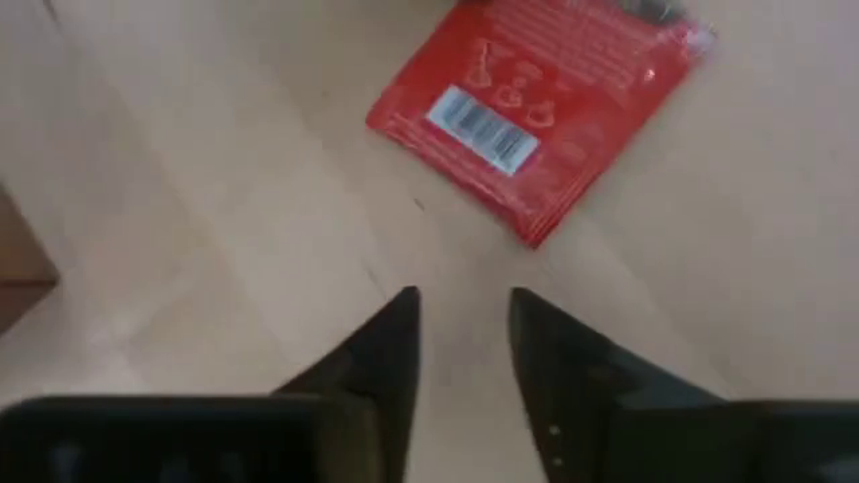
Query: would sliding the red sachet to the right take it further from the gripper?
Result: Yes
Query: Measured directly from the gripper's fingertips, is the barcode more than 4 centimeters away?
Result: Yes
